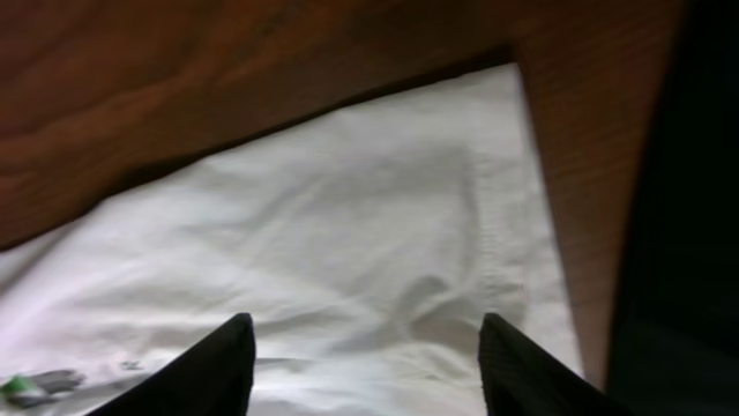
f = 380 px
fingers to the white cloth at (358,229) forward along the gripper's axis (metres) = 0.09
